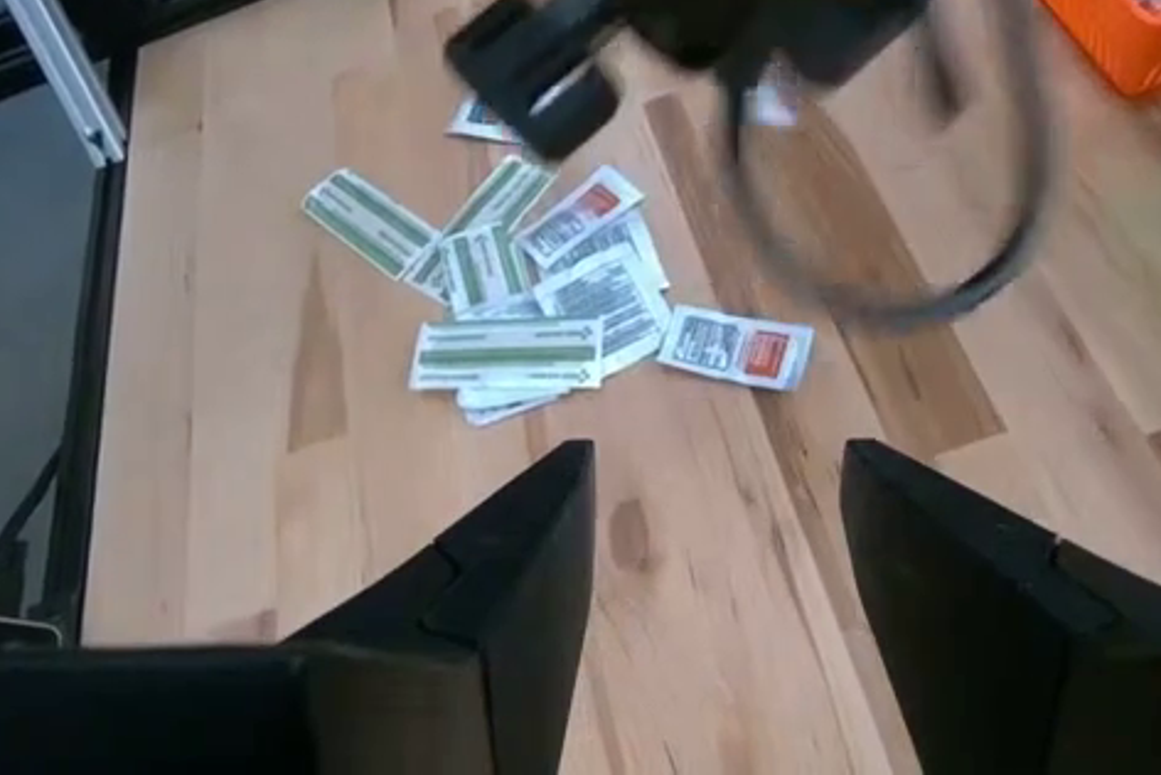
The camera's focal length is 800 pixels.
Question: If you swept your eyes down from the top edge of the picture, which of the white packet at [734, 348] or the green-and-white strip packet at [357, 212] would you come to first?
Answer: The green-and-white strip packet.

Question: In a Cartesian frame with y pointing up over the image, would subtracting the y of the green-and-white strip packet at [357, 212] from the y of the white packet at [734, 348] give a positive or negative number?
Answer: Negative.

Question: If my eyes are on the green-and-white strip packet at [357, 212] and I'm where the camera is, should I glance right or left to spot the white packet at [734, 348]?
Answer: Right.

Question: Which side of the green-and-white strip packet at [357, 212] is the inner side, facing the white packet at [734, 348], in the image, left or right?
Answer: Right.

